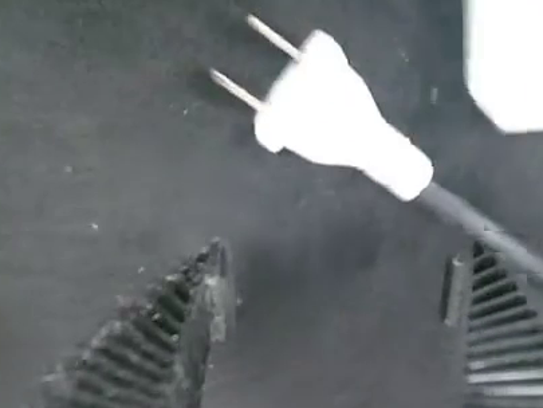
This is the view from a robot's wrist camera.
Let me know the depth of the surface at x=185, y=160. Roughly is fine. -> 14 centimetres
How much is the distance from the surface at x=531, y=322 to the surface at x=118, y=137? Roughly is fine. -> 9 centimetres
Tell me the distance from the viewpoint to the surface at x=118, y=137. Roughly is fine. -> 13 centimetres
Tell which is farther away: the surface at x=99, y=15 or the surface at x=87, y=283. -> the surface at x=87, y=283
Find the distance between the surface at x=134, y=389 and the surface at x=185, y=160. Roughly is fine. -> 6 centimetres
